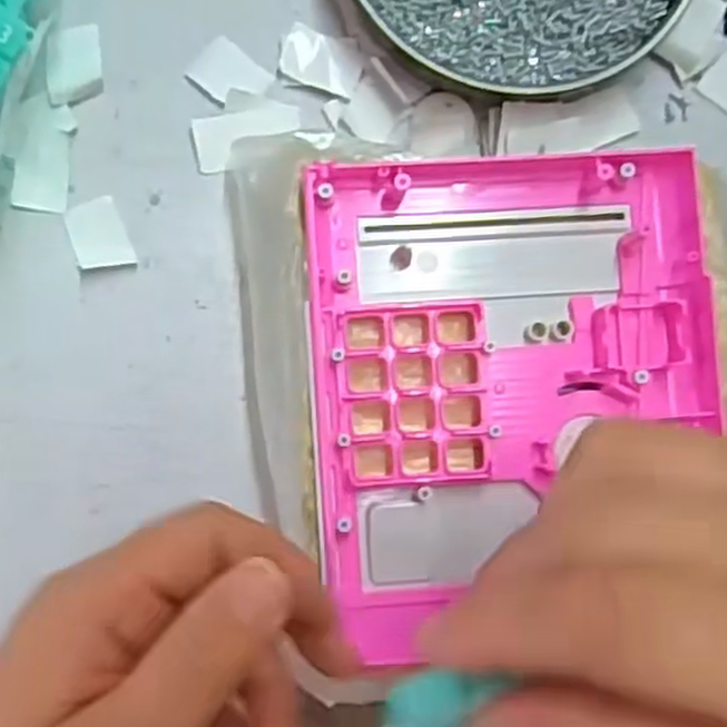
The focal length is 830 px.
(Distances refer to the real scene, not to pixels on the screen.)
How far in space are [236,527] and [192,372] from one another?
0.318 feet

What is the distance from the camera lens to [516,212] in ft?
0.973

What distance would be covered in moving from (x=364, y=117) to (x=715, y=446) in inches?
7.73

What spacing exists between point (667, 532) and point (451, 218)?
158 millimetres

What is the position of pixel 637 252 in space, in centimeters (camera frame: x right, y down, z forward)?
(9.3, -3.7, 29.1)

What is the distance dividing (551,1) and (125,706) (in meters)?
0.274

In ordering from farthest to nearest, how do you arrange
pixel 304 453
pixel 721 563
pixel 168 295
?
pixel 168 295, pixel 304 453, pixel 721 563

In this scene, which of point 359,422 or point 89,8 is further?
point 89,8

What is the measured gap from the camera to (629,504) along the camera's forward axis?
16.9 centimetres

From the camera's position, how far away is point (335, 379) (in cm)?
27.9

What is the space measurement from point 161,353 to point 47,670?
14.1 centimetres

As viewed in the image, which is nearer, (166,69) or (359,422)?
(359,422)

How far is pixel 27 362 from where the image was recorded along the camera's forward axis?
30.3 centimetres

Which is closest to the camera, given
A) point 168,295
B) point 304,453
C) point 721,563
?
point 721,563

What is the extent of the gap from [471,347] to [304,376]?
0.189 feet

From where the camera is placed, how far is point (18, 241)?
1.009 feet

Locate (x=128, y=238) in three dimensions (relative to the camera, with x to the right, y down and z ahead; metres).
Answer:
(-0.087, -0.046, 0.308)

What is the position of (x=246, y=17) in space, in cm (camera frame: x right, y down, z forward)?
(-4.5, -13.0, 32.2)

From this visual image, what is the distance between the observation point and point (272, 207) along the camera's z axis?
287mm

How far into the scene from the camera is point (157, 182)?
314mm

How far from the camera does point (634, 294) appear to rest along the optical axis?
0.293m

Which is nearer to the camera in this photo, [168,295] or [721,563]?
[721,563]

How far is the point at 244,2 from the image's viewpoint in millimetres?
323
